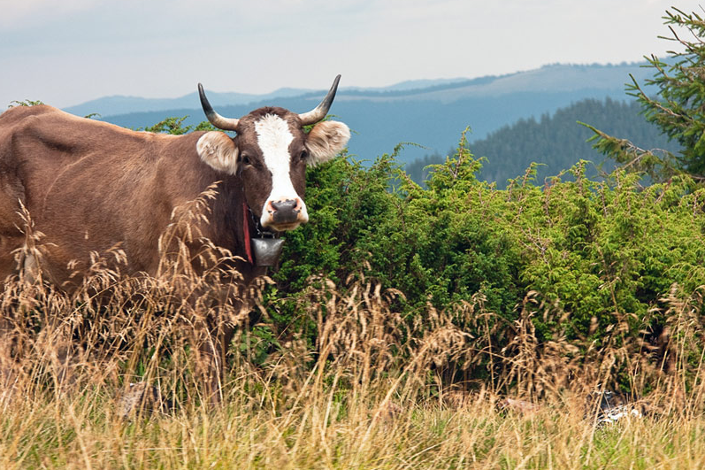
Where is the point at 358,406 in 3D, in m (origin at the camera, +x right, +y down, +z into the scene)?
(0.03, 0.95, 8.66)

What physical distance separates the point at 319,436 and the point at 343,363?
4.57 metres

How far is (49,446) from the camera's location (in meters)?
7.62

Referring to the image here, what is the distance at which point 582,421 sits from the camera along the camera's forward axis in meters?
8.41

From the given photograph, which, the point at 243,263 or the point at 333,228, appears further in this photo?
the point at 333,228

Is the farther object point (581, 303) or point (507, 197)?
point (507, 197)

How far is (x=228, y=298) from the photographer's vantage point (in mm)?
10725

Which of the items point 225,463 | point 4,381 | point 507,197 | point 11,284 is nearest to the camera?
point 225,463

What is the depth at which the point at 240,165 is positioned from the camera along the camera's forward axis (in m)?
11.3

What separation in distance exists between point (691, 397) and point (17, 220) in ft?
21.2

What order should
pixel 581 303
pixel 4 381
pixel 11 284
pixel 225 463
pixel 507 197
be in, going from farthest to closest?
1. pixel 507 197
2. pixel 581 303
3. pixel 11 284
4. pixel 4 381
5. pixel 225 463

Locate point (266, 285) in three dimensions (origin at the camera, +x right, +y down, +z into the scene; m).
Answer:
(-0.74, 0.43, 13.39)

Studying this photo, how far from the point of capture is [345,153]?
1582 centimetres

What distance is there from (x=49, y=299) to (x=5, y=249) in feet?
13.8

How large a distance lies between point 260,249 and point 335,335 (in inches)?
126

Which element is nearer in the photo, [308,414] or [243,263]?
[308,414]

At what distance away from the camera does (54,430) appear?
8.03 m

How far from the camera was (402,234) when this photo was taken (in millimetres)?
13960

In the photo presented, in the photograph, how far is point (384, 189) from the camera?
15.0m

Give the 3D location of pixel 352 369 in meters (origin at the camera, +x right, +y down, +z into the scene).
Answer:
(0.00, 0.96, 11.18)

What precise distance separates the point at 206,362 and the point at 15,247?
5.16 metres

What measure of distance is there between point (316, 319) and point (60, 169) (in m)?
2.52

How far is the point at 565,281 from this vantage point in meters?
13.8
